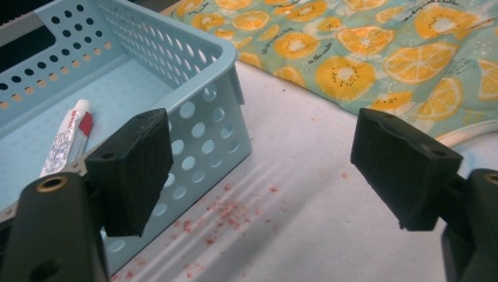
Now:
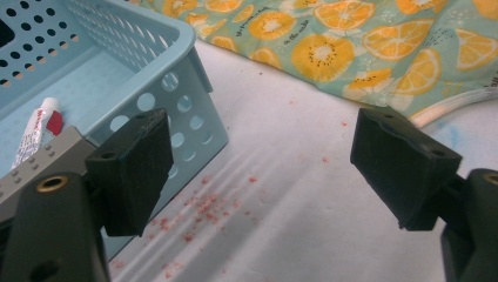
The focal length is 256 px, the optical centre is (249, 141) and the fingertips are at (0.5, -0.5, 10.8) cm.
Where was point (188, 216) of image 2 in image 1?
[210, 220]
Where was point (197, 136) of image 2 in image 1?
[226, 145]
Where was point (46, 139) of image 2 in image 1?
[77, 138]
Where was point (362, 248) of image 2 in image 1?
[379, 262]
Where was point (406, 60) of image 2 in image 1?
[427, 85]
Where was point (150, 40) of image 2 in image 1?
[188, 53]
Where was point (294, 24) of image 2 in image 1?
[318, 45]
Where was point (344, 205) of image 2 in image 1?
[363, 219]
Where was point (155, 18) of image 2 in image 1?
[195, 33]
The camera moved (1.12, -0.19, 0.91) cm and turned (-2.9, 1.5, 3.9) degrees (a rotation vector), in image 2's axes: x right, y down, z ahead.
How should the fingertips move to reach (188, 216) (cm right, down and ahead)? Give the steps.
In image 1: (210, 220)
Lens distortion: small
Corrected for the turn = (210, 220) rotated by (2.9, -1.5, -3.9) degrees = (209, 209)
Shift in x = 209 - 188 = 21 px
Pixels from centre = 209 - 249 = -40 px
Depth = (focal length · move right - pixels from centre · move ahead) / shift = (256 · 1.12 - (-40) · 0.91) / 21 = (286.72 - (-36.4)) / 21 = 323.12 / 21 = 15.4 cm
Right of the camera = (x - centre x) · depth / focal length = (188 - 249) · 15.4 / 256 = -3.7 cm
Down from the camera = (y - centre y) · depth / focal length = (216 - 141) · 15.4 / 256 = 4.5 cm
From the fingertips = (right, down, depth) - fingertips = (-3.7, 4.5, 15.4) - (0.5, -0.5, 10.8) = (-4.2, 5.0, 4.6) cm
Between the fingers? no
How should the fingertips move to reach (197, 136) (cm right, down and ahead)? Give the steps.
In image 1: (226, 145)
Lens distortion: small
Corrected for the turn = (226, 145) rotated by (2.9, -1.5, -3.9) degrees = (219, 134)
Shift in x = 219 - 197 = 22 px
Pixels from centre = 219 - 249 = -30 px
Depth = (focal length · move right - pixels from centre · move ahead) / shift = (256 · 1.12 - (-30) · 0.91) / 22 = (286.72 - (-27.3)) / 22 = 314.02 / 22 = 14.3 cm
Right of the camera = (x - centre x) · depth / focal length = (197 - 249) · 14.3 / 256 = -2.9 cm
Down from the camera = (y - centre y) · depth / focal length = (136 - 141) · 14.3 / 256 = -0.3 cm
From the fingertips = (right, down, depth) - fingertips = (-2.9, -0.3, 14.3) - (0.5, -0.5, 10.8) = (-3.4, 0.2, 3.5) cm
Between the fingers? no
